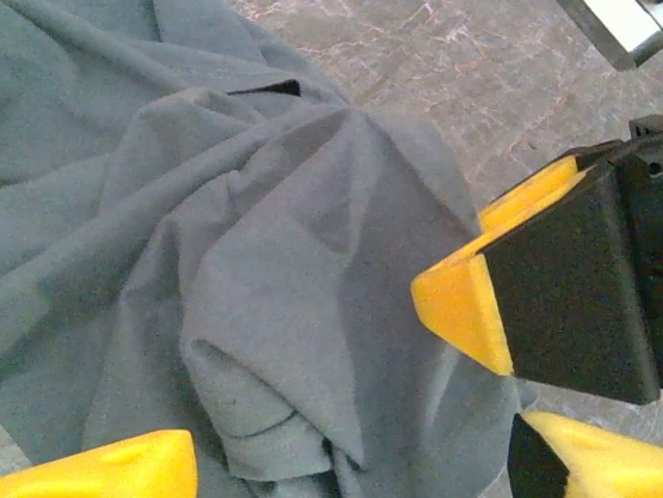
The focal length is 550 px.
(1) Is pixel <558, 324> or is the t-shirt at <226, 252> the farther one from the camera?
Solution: When pixel <558, 324> and the t-shirt at <226, 252> are compared by camera distance, the farther is the t-shirt at <226, 252>.
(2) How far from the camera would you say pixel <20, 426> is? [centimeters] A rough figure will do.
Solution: Looking through the camera, pixel <20, 426> is about 22 centimeters away.
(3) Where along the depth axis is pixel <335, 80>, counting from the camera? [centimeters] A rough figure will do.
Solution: Pixel <335, 80> has a depth from the camera of 36 centimeters.
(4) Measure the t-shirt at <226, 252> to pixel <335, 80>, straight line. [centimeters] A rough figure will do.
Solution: The direct distance between the t-shirt at <226, 252> and pixel <335, 80> works out to 23 centimeters.
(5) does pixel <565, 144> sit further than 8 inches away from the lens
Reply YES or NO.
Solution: YES
